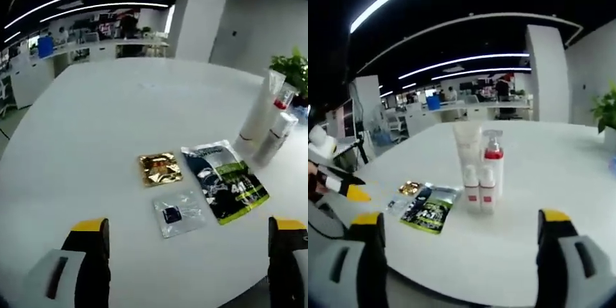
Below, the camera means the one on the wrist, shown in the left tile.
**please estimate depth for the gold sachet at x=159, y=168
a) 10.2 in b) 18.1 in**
a)

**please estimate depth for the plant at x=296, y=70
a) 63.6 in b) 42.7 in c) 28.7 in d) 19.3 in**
d)

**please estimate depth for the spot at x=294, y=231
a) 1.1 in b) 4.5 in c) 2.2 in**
c)

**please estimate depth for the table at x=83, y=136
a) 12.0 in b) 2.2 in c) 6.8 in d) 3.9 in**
a)

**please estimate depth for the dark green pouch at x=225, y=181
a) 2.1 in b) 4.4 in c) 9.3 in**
c)

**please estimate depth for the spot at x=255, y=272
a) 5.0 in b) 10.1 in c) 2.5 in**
a)

